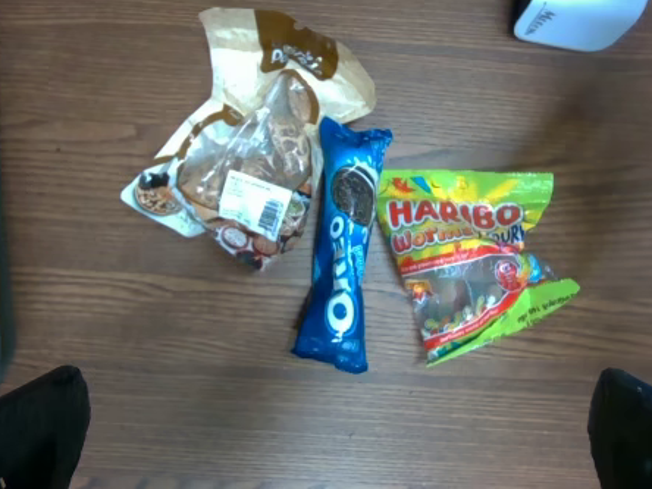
Distance from the fingertips to the blue Oreo biscuit pack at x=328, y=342: 26.8cm.
